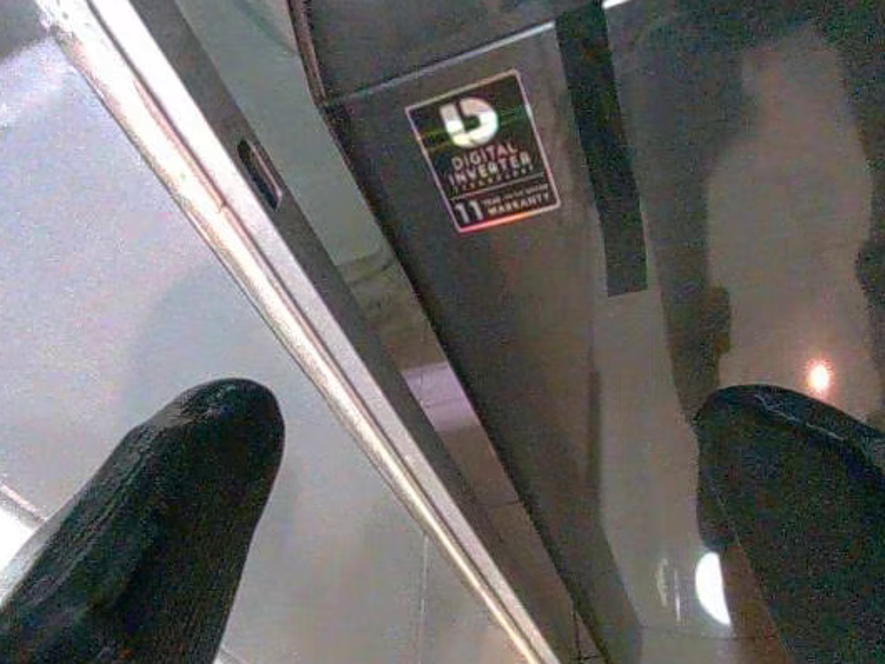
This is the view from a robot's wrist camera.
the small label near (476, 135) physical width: 1.9 in
